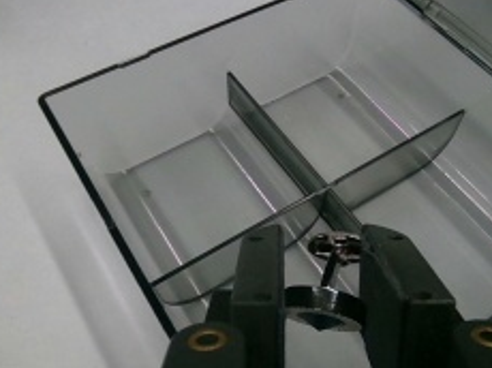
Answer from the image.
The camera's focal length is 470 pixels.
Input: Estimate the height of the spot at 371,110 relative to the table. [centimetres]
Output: 0.0 cm
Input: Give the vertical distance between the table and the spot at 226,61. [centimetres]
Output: 3.1 cm
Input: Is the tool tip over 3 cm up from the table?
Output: Yes
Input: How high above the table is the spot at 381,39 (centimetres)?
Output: 1.9 cm
